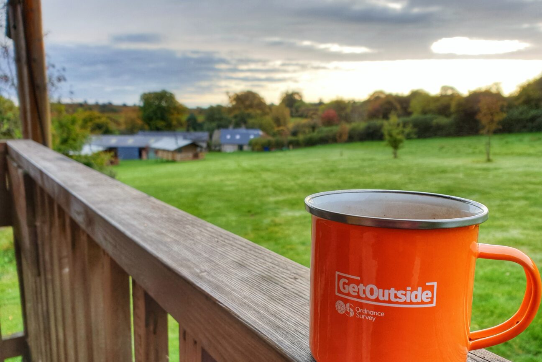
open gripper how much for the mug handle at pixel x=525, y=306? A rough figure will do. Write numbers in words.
Four centimetres.

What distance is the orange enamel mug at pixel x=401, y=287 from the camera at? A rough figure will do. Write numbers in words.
Twenty-six centimetres.

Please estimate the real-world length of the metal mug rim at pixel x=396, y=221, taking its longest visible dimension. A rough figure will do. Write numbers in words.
Eight centimetres.

